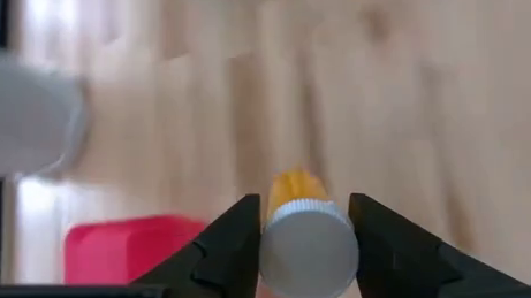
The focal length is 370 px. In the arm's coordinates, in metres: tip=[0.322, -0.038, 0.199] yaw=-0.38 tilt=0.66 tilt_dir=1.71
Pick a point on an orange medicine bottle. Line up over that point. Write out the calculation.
Orange medicine bottle: at (306, 251)
Spot straight below the gripper: (309, 213)
Offset right in the picture ≈ 0.004 m
Offset up in the picture ≈ -0.010 m
Picture right, in the arm's axes = (cos(yaw), sin(yaw)) = (cos(-0.38), sin(-0.38)) = (0.929, -0.371)
Picture up, in the arm's axes = (-sin(yaw), cos(yaw)) = (0.371, 0.929)
Move = offset right · picture right + offset up · picture up = 0.004 · (0.929, -0.371) + (-0.010) · (0.371, 0.929) = (0.000, -0.011) m
Target = tip + move = (0.322, -0.038) + (0.000, -0.011) = (0.322, -0.049) m
Distance to move = √(0.000² + (-0.011)²) = 0.011 m
Lined up before moving (within 0.02 m)? 0.011 < 0.02, so yes
